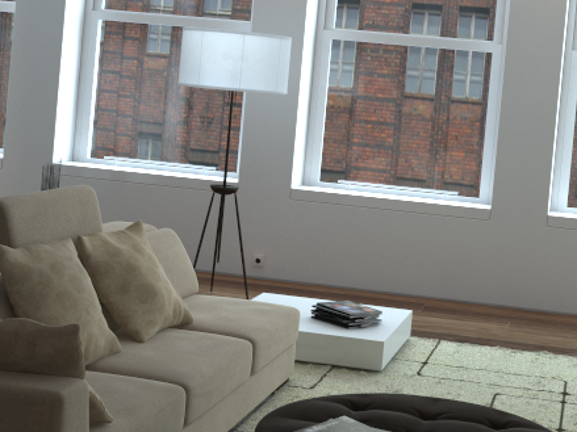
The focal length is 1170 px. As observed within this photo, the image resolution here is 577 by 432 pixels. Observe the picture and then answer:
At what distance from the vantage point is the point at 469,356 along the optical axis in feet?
21.3

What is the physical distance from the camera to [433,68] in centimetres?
841

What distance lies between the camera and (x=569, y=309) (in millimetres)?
7992

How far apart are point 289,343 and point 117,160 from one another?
13.0 feet

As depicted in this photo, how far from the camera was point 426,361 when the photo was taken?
248 inches

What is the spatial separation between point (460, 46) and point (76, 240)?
437 centimetres

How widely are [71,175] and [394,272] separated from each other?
8.27 ft

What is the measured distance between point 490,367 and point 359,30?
3219mm

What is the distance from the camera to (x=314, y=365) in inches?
238

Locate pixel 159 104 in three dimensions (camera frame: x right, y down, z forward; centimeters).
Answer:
(-97, -85, 899)

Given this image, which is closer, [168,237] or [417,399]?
[417,399]

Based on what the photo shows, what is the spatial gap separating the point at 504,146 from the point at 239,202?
1.96 m

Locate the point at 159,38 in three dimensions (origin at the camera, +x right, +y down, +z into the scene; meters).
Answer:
(-0.98, -1.35, 8.95)

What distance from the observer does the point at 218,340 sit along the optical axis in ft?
15.9

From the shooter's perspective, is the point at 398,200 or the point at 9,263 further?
the point at 398,200

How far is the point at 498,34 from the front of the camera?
27.2ft

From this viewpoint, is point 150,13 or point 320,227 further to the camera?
point 150,13

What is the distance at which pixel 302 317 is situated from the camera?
641 cm

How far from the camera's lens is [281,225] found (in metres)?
8.48

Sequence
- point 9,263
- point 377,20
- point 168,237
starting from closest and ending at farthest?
point 9,263 → point 168,237 → point 377,20

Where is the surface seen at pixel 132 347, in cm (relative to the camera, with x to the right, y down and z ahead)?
(-59, 50, 461)

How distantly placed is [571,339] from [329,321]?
5.88 ft

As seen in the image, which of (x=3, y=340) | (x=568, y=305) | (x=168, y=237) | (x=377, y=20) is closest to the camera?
(x=3, y=340)
